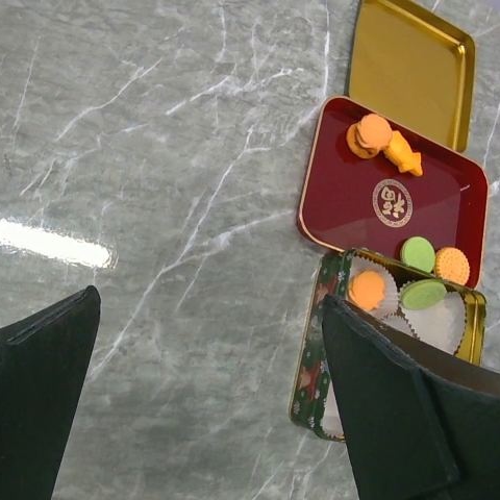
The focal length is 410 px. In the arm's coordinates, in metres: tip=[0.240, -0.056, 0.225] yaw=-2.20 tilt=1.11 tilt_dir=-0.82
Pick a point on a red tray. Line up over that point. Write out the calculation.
Red tray: at (439, 205)
Going straight down, the gripper lands at: (130, 317)
Gap right in the picture ≈ 0.351 m
Gap up in the picture ≈ 0.137 m
Picture right, in the arm's axes = (cos(yaw), sin(yaw)) = (cos(-2.20), sin(-2.20)) = (-0.589, -0.808)
Picture up, in the arm's axes = (-sin(yaw), cos(yaw)) = (0.808, -0.589)
Move = gap right · picture right + gap up · picture up = 0.351 · (-0.589, -0.808) + 0.137 · (0.808, -0.589) = (-0.096, -0.364) m
Goal = tip + move = (0.240, -0.056) + (-0.096, -0.364) = (0.144, -0.420) m
Length of the move = √((-0.096)² + (-0.364)²) = 0.376 m
Lined up before the move (within 0.02 m)? 0.376 ≥ 0.02, so no
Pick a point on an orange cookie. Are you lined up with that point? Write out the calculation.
Orange cookie: at (452, 266)
Going straight down, the gripper lands at: (130, 317)
Gap right in the picture ≈ 0.351 m
Gap up in the picture ≈ 0.063 m
Picture right, in the arm's axes = (cos(yaw), sin(yaw)) = (cos(-2.20), sin(-2.20)) = (-0.589, -0.808)
Picture up, in the arm's axes = (-sin(yaw), cos(yaw)) = (0.808, -0.589)
Move = gap right · picture right + gap up · picture up = 0.351 · (-0.589, -0.808) + 0.063 · (0.808, -0.589) = (-0.156, -0.321) m
Goal = tip + move = (0.240, -0.056) + (-0.156, -0.321) = (0.084, -0.377) m
Length of the move = √((-0.156)² + (-0.321)²) = 0.357 m
Lined up (within 0.02 m)? 0.357 ≥ 0.02, so no
